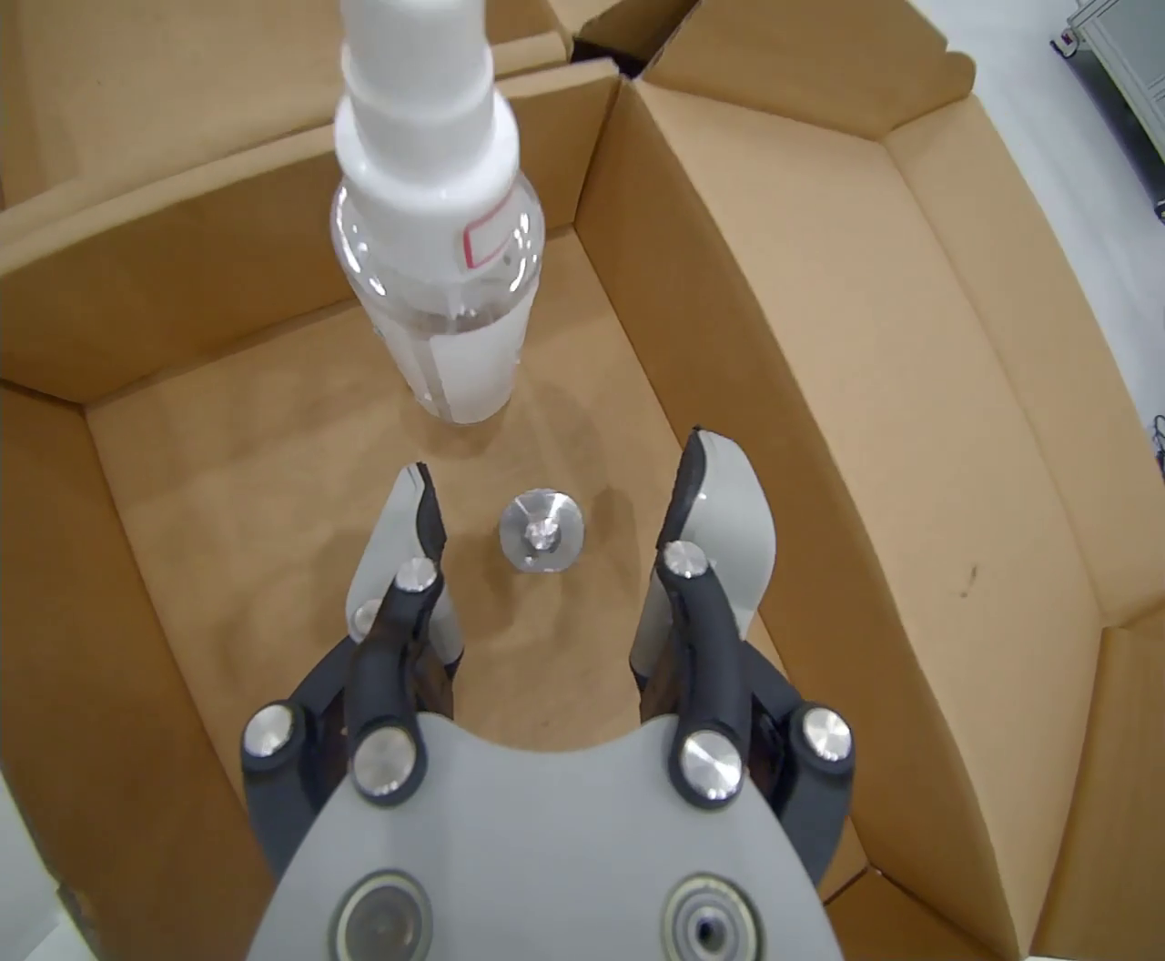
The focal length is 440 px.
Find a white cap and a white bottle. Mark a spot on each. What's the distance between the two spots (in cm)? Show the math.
White cap: at (426, 135), depth ≈ 5.4 cm
White bottle: at (439, 228), depth ≈ 6.6 cm
Difference in the image plane ≈ 0.7 cm
Depth difference = 6.6 − 5.4 = 1.2 cm
Total distance = √(difference in the image plane² + depth difference²) = √(0.7² + 1.2²) = 1.4 cm
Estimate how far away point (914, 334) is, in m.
0.173
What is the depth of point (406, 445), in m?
0.170
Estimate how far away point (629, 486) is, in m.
0.182
